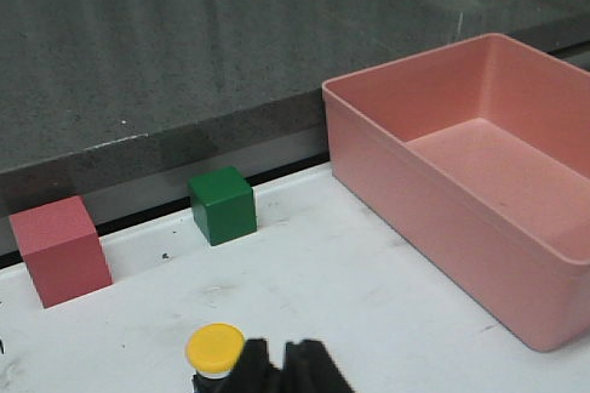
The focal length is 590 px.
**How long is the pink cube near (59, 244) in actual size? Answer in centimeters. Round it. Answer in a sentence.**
Tip to tip, the pink cube near (59, 244) measures about 8 cm.

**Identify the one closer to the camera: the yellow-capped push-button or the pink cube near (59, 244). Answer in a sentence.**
Checking the yellow-capped push-button against the pink cube near (59, 244), the one with less depth is the yellow-capped push-button.

